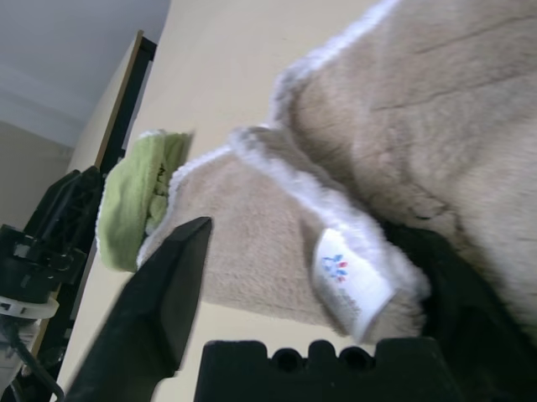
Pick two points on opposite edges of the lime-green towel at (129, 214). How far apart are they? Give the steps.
Physical size ≈ 14.7 cm
Edge pixels: (112, 267), (157, 131)
Size in pixels = √((157 − 112)² + (267 − 131)²) = 143 px
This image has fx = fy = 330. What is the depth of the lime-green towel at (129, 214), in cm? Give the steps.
Depth = focal length × physical size / size in pixels = 330 × 14.7 / 143 = 33.9 cm
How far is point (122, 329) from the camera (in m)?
0.07
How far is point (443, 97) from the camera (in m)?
0.13
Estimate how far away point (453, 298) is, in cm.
7.7
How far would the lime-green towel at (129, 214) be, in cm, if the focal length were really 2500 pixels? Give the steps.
Depth = focal length × physical size / size in pixels = 2500 × 14.7 / 143 = 257.0 cm
